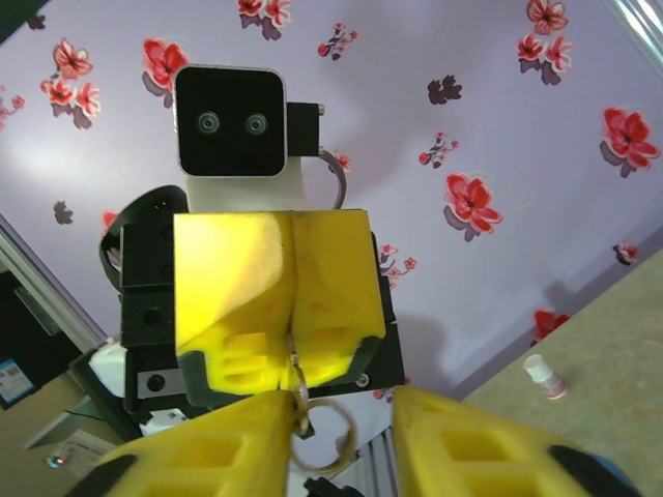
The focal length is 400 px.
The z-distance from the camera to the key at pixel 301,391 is nine centimetres.
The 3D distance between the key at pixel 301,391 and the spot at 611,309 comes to sixty-one centimetres.
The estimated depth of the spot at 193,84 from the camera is fifteen centimetres.
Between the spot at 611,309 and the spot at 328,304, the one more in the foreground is the spot at 328,304.
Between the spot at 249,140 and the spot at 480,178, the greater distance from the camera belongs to the spot at 480,178.
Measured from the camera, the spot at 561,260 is sixty-eight centimetres away.
